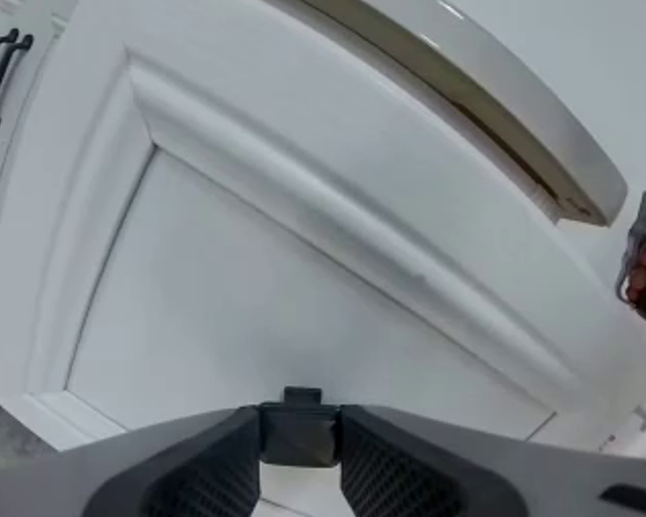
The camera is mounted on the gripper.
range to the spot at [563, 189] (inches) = 9.9
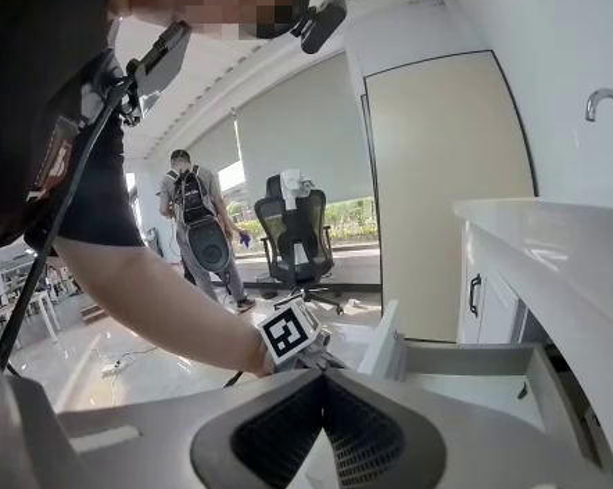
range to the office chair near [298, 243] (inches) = 63.3
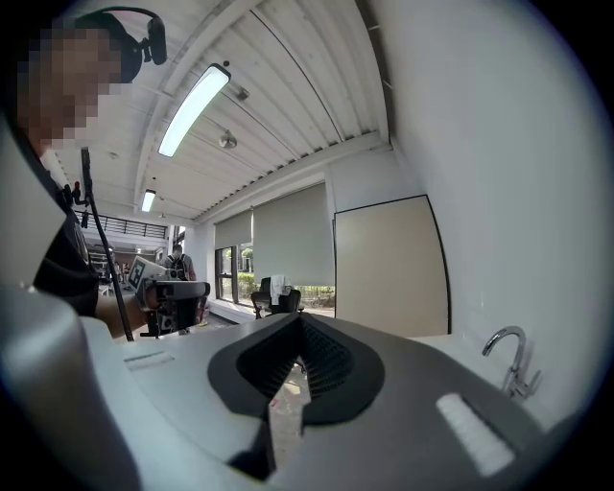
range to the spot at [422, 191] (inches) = 44.0
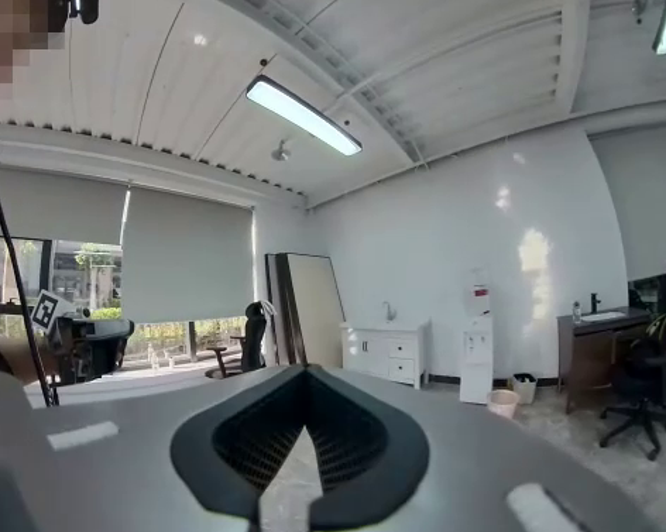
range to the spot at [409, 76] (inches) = 56.0
